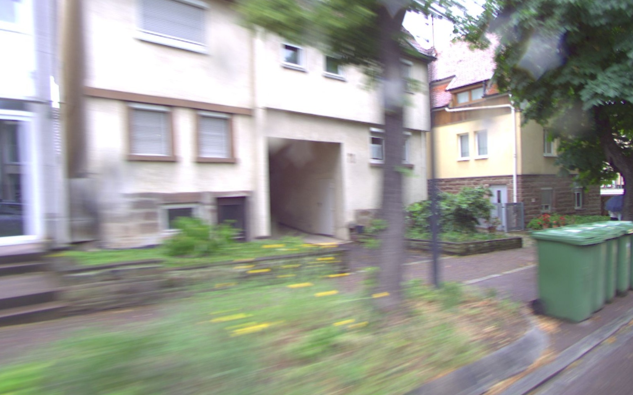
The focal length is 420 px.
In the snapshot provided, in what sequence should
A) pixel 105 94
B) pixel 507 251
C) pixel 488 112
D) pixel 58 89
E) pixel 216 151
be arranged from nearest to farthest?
pixel 58 89 → pixel 105 94 → pixel 216 151 → pixel 507 251 → pixel 488 112

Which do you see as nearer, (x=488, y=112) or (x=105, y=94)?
(x=105, y=94)

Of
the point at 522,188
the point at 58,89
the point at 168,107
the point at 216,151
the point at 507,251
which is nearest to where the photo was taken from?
the point at 58,89

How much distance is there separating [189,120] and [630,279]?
29.7 feet

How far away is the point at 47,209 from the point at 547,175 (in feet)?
66.3

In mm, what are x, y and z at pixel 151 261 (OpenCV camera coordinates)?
(-2286, 853, 5784)

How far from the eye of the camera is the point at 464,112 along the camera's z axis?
70.2 ft

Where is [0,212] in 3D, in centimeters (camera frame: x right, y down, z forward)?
(-872, 41, 1151)

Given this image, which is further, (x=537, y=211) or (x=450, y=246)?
(x=537, y=211)

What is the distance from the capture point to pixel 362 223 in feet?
43.8

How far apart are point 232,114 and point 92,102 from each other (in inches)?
128

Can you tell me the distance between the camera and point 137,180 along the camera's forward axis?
9073mm

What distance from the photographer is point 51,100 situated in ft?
25.2

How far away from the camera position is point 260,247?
27.6 feet

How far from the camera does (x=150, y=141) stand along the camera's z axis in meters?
9.43

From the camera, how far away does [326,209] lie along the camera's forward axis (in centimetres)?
1456

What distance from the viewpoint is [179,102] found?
9.68m

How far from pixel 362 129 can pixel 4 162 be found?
9981 millimetres

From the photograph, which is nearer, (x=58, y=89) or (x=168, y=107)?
(x=58, y=89)

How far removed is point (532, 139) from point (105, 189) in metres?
18.1

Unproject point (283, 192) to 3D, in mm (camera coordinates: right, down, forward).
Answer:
(-1374, -191, 17110)

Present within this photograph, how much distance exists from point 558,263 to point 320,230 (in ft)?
33.5

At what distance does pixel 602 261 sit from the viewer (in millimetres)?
5410
